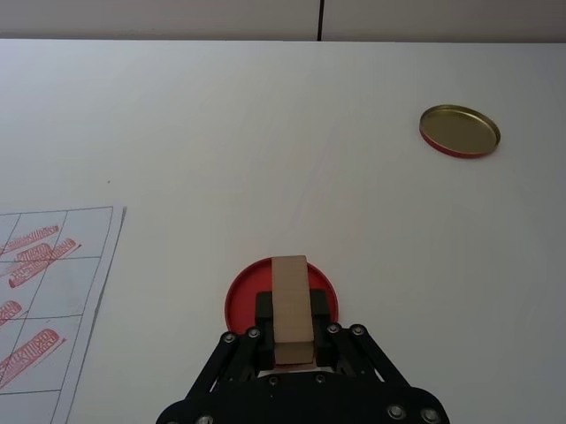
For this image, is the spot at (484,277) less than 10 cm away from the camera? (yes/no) No
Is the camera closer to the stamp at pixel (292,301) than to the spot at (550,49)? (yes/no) Yes
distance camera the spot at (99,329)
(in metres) 0.203 m
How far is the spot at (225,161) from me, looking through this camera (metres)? 0.287 m
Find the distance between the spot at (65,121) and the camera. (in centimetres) 31.5 cm
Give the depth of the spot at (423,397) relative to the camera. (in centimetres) 10.5 cm
